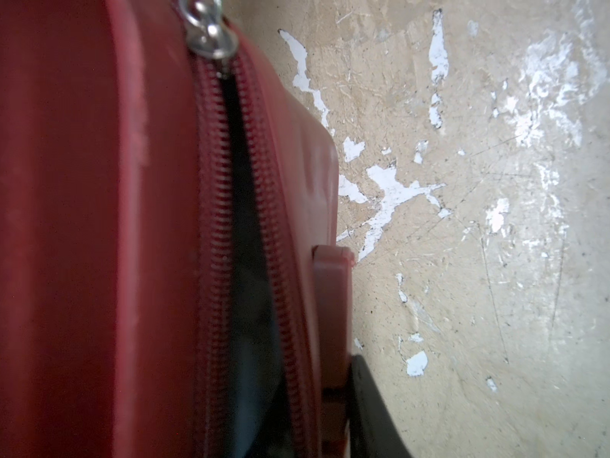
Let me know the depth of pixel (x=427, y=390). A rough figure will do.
161 mm.
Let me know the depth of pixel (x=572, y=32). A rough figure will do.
127 mm.
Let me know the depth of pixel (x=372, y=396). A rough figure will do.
65 mm.
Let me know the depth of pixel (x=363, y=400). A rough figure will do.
63 mm.
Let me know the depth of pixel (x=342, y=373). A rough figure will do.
73 mm.
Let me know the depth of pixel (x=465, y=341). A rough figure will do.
151 mm.
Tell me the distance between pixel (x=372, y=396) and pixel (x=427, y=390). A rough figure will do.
128 mm.
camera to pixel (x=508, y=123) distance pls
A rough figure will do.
140 mm.
